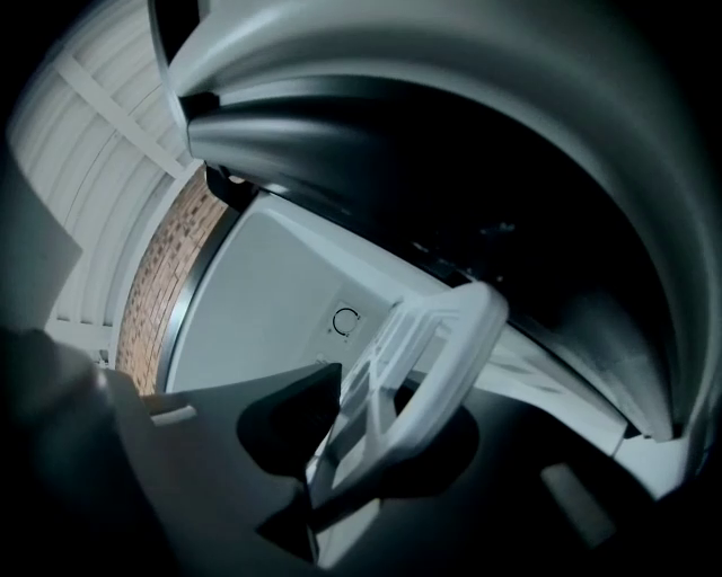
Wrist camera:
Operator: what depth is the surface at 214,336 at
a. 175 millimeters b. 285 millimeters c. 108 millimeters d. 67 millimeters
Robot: c. 108 millimeters
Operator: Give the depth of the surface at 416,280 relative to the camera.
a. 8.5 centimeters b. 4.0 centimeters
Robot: a. 8.5 centimeters
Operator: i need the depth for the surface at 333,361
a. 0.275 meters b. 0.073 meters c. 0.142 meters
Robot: a. 0.275 meters
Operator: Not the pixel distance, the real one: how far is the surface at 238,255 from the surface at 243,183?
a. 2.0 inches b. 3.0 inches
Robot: a. 2.0 inches
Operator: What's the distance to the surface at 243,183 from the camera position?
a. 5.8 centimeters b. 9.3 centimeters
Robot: b. 9.3 centimeters
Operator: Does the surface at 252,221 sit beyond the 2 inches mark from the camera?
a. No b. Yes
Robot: b. Yes
